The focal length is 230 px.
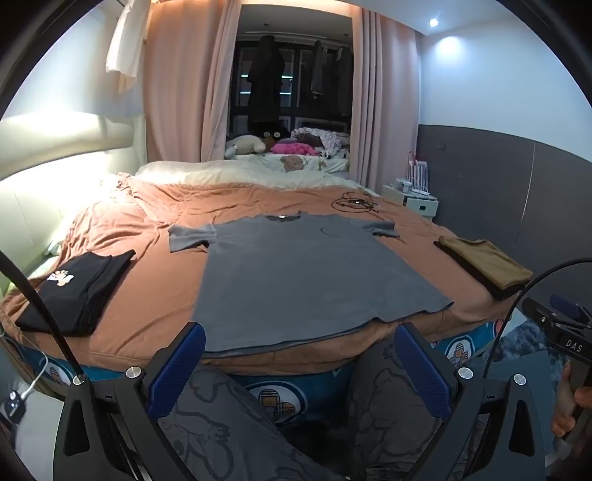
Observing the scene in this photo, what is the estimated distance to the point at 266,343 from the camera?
0.339m

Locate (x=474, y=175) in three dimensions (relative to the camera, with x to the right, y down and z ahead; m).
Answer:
(1.392, -0.633, 1.306)

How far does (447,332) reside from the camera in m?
0.441

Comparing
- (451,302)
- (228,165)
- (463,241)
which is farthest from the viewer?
(228,165)

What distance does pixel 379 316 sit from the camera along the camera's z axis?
399 millimetres

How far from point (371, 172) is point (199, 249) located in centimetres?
175.2

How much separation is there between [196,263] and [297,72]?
2677 millimetres

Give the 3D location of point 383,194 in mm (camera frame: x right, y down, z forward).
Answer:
(797, -576, 1960)

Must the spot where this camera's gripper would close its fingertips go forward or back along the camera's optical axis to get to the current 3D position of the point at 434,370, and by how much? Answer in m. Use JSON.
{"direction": "back", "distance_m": 0.063}

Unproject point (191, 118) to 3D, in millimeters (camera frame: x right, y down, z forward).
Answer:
(-840, -1092, 1422)

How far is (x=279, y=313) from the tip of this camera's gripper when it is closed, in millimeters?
286

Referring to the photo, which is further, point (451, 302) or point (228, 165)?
point (228, 165)

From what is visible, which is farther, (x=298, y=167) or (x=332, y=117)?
(x=332, y=117)

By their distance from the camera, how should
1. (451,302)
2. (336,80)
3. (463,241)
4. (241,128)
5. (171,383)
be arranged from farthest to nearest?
(241,128) > (336,80) > (463,241) > (451,302) > (171,383)

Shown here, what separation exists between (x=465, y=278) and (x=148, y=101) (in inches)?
91.65

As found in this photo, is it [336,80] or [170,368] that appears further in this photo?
[336,80]

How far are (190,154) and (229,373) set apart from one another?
5.803 ft

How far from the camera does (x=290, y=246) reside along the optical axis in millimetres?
665

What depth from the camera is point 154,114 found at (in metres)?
1.322

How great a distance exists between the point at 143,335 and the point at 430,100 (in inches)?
101.55

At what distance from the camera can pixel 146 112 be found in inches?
52.02

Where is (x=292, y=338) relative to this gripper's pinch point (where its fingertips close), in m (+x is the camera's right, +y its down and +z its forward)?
(-0.007, 0.098, 0.222)

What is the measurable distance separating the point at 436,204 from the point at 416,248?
135.6 centimetres

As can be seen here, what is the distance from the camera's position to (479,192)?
4.221ft

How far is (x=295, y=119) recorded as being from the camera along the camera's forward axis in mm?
2369

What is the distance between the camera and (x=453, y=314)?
16.82 inches

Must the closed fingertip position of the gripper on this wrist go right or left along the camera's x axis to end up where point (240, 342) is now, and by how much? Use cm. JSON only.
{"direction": "left", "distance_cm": 9.0}
